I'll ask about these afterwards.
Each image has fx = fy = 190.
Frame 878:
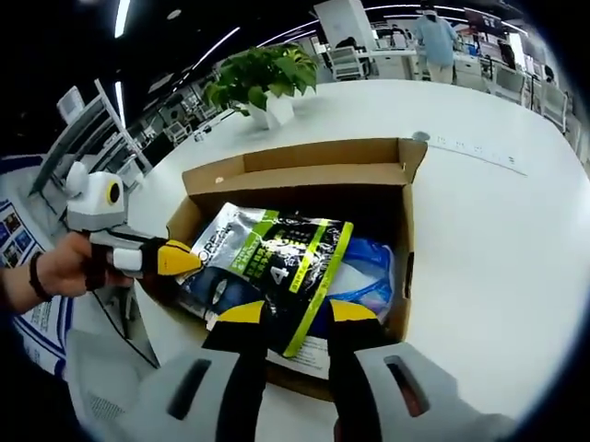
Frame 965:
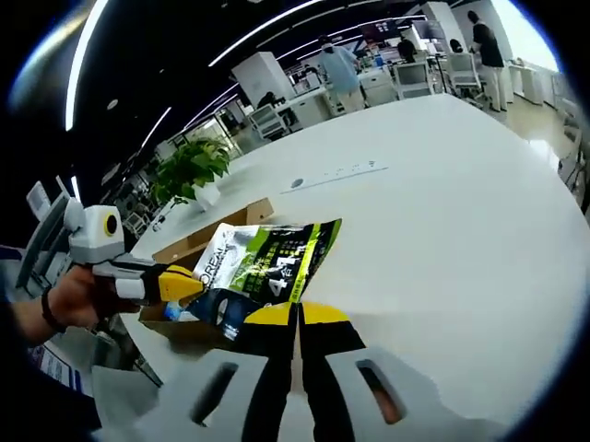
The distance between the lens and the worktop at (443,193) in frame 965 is 27.1 centimetres.
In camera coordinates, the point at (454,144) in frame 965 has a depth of 33.4 centimetres.
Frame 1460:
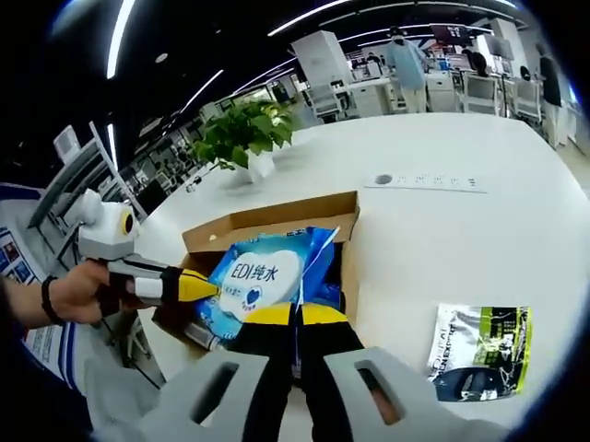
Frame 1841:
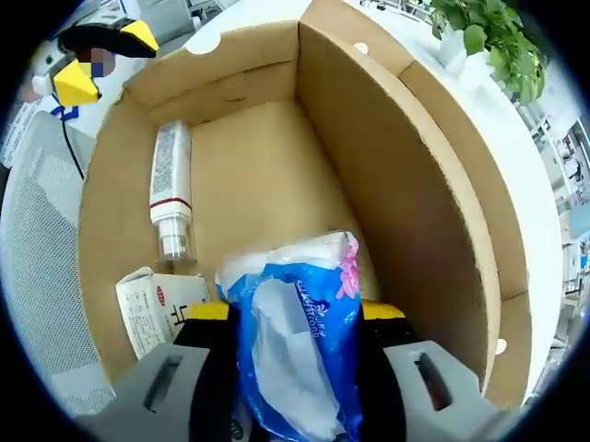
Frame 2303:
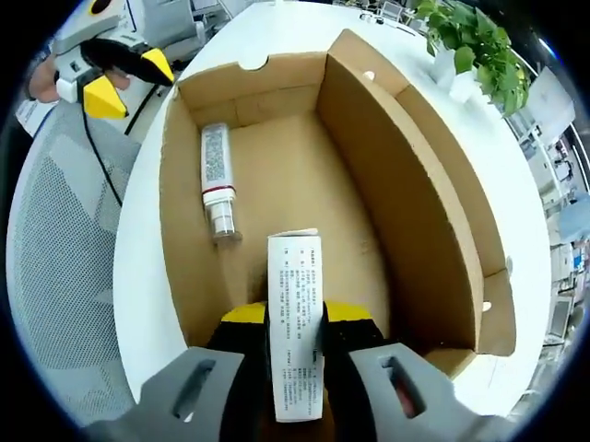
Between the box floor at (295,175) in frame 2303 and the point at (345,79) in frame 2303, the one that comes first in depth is the point at (345,79) in frame 2303.
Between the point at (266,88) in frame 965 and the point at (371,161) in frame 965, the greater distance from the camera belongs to the point at (266,88) in frame 965.
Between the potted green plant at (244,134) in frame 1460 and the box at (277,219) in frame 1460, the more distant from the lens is the potted green plant.
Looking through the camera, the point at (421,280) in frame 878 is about 16.1 centimetres away.
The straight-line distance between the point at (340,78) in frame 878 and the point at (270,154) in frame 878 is 305.5 centimetres.
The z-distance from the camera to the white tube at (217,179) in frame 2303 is 15.5 centimetres.
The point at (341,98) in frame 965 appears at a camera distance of 226.1 centimetres.
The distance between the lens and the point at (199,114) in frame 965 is 513.1 centimetres.
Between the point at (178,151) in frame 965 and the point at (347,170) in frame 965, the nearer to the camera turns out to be the point at (347,170) in frame 965.
